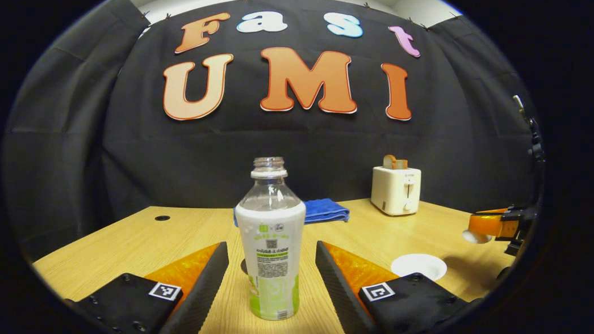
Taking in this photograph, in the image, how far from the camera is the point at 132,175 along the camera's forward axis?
1.681 ft

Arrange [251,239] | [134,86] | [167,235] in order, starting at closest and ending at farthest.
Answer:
[251,239] → [167,235] → [134,86]

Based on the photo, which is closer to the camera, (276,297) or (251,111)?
(276,297)

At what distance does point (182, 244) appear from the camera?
316 millimetres

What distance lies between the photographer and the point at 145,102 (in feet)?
1.63

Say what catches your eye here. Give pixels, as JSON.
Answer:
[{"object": "water bottle", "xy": [271, 257]}]

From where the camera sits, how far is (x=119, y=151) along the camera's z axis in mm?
479

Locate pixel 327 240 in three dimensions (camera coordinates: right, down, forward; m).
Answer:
(0.075, 0.192, 0.384)

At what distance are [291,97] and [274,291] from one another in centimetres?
61.9

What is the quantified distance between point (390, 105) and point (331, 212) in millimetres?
559

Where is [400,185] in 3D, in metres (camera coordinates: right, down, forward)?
(0.317, 0.060, 0.489)

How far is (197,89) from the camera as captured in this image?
0.54 meters

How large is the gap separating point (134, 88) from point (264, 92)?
0.60m

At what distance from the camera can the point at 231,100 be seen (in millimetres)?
565

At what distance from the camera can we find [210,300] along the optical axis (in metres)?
0.07

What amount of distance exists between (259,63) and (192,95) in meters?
0.29

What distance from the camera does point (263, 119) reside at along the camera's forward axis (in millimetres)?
591

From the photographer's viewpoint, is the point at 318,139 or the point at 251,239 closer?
the point at 251,239
